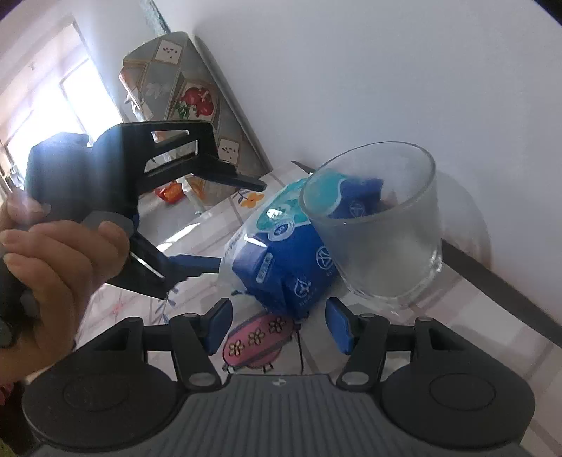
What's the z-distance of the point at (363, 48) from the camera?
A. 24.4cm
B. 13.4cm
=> B.
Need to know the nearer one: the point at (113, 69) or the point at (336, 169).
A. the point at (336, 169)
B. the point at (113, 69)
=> A.
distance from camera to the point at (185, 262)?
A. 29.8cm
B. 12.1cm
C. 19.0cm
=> C.
